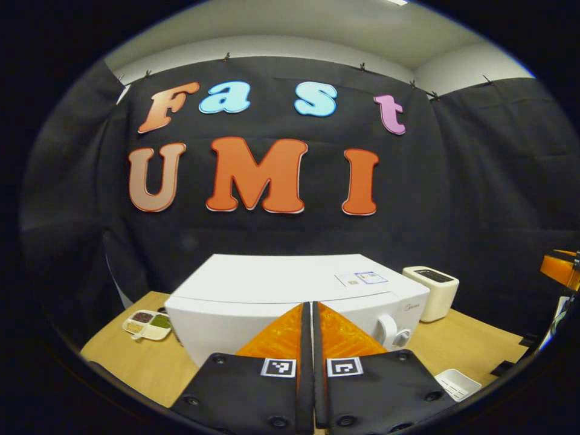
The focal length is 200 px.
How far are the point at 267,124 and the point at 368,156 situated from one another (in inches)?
18.28

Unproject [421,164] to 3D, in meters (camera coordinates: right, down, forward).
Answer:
(0.660, -0.315, 0.782)

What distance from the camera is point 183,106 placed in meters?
0.658

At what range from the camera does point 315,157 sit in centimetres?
73.8

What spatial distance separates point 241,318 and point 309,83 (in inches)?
40.90

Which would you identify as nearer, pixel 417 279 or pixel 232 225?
pixel 417 279

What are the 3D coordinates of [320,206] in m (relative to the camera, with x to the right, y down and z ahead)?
(0.120, -0.048, 0.753)

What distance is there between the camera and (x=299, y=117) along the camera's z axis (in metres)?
0.726

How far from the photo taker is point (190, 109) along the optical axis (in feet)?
2.178

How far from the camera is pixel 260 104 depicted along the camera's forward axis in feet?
2.317

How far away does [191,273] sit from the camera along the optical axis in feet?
2.350

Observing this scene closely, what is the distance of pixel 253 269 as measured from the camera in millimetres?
388

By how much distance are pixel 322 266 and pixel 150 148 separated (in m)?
0.874

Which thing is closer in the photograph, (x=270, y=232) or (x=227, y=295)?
(x=227, y=295)

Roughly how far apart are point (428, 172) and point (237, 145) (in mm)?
922

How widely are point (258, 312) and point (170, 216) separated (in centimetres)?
66.4

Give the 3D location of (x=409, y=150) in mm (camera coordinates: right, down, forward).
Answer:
(597, -393, 785)

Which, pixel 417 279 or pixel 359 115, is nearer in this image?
pixel 417 279

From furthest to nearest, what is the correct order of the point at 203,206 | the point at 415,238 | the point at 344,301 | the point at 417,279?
the point at 415,238
the point at 203,206
the point at 417,279
the point at 344,301

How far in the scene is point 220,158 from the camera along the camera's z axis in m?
0.687

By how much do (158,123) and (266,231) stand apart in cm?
77.4

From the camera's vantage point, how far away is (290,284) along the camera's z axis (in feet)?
1.017

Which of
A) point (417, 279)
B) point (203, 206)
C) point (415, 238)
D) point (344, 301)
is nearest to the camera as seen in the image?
point (344, 301)
